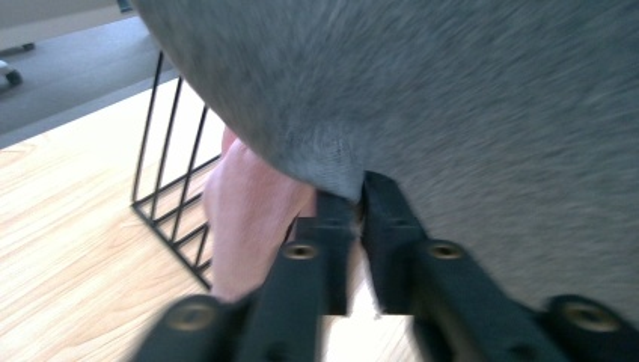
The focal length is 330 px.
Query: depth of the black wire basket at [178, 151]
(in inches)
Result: 13.5in
